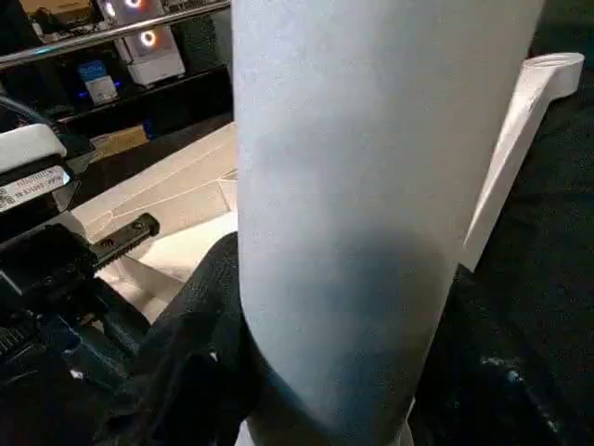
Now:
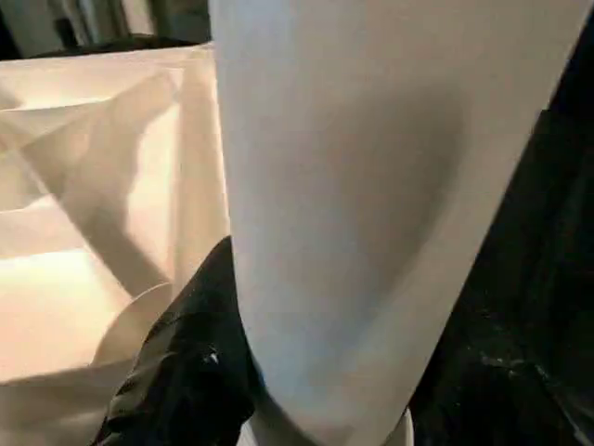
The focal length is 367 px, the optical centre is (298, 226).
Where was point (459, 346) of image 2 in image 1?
on the gripper
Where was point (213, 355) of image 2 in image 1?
on the gripper
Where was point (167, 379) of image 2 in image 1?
on the gripper
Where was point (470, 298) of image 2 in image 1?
on the gripper
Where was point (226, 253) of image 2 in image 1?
on the gripper
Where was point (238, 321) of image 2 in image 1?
on the gripper
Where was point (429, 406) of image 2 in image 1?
on the gripper
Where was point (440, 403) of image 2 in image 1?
on the gripper
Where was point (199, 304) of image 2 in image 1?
on the gripper
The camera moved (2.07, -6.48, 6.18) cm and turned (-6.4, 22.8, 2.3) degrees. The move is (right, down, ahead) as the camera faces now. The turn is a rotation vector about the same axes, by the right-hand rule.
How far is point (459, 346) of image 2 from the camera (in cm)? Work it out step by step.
Same point in image 1: it moves with the camera, so can't triangulate
Estimated depth: about 6.5 cm
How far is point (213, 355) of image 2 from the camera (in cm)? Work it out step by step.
Same point in image 1: it moves with the camera, so can't triangulate
Estimated depth: about 6.1 cm
